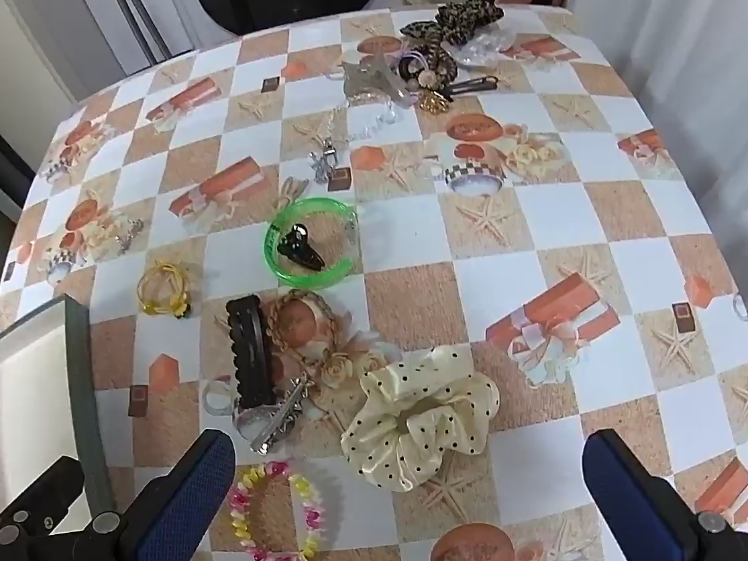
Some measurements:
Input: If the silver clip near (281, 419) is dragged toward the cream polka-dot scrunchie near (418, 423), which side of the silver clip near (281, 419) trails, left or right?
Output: left
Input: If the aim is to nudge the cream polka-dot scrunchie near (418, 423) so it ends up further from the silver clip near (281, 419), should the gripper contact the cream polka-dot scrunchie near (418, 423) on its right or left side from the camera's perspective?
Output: left
